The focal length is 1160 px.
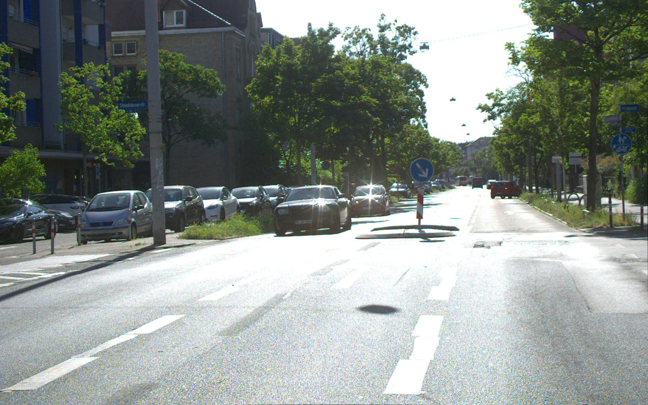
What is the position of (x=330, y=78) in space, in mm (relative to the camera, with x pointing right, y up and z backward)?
(396, 5384, -52088)

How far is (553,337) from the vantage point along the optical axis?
1111 centimetres

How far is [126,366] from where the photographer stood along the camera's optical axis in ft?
31.3

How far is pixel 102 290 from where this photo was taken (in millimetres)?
16525

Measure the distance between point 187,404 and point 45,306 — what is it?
23.1ft

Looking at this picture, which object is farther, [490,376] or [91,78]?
[91,78]

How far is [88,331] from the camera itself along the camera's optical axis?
472 inches

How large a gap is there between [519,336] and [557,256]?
9.73m

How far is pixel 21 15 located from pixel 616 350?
54.0 meters

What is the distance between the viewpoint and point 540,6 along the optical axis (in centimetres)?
3770

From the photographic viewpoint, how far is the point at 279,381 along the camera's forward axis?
8856 mm

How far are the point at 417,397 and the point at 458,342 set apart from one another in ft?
9.01

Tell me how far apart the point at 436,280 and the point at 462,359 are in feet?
21.3

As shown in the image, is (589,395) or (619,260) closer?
(589,395)

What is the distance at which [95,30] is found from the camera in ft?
232

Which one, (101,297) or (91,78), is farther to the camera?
(91,78)

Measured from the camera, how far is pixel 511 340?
1096cm

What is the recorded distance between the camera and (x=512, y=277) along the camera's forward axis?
16.3 m

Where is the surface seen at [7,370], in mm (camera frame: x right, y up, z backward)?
(-2636, -1430, -9685)

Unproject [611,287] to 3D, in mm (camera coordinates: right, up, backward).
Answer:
(3892, -1181, -15525)

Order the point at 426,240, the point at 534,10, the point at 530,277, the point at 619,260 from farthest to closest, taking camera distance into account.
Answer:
the point at 534,10
the point at 426,240
the point at 619,260
the point at 530,277

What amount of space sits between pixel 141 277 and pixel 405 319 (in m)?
7.17

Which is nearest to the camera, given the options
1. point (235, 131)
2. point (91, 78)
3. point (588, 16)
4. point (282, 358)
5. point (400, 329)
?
point (282, 358)
